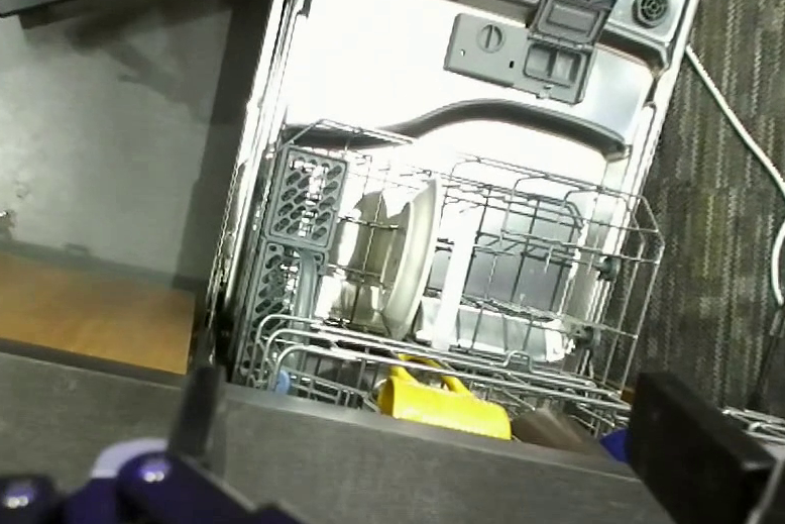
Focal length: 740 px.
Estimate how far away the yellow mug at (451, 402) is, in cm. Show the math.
True size ≈ 10.2 cm
Endpoints: (380, 388), (505, 413)
Size in pixels = √((505 - 380)² + (413 - 388)²) = 127 px
Depth = focal length · true size / size in pixels = 740 · 10.2 / 127 = 59.4 cm
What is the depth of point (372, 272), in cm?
102.3
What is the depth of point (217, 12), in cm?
118.9
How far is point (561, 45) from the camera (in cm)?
98.9
